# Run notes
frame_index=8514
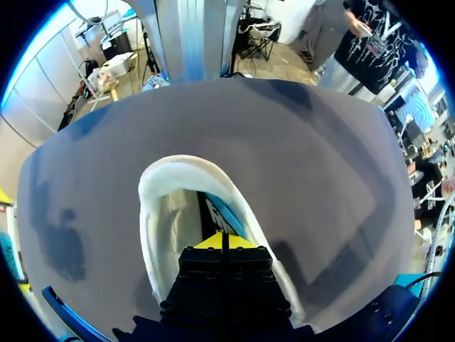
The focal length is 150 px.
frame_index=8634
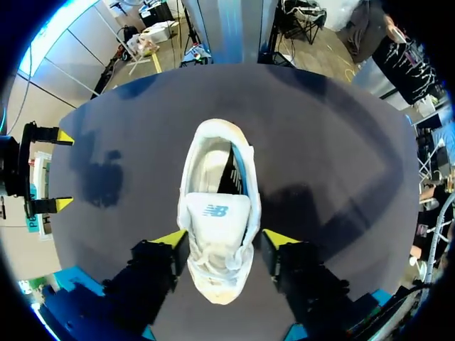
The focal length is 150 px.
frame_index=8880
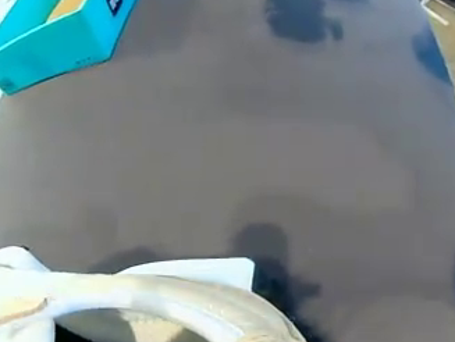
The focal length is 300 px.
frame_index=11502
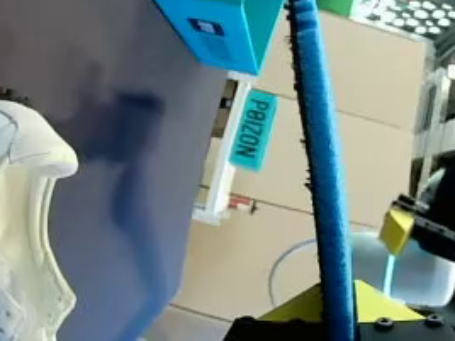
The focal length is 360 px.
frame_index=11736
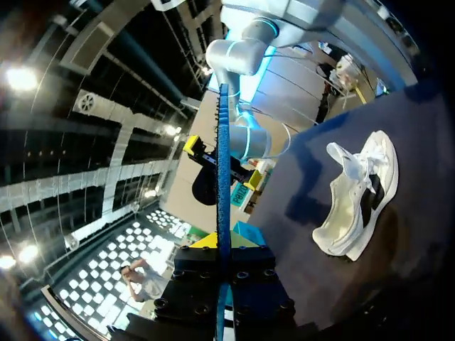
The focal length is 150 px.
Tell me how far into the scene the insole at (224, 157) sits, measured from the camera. It's 9.1 cm away.
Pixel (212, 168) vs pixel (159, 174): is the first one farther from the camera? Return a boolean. false
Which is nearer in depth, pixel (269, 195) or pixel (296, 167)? The nearer one is pixel (296, 167).
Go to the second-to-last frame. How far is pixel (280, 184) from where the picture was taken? Around 234.2 cm.
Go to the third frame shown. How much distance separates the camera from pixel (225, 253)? About 36.6 cm from the camera.
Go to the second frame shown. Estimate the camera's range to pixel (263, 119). Pixel (263, 119) sits about 26.5 cm away.
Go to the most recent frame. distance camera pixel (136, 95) That's 372.5 cm.
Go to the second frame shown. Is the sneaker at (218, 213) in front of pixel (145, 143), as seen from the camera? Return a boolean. true
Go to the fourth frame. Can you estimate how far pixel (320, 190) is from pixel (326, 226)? Looks like 0.9 cm.
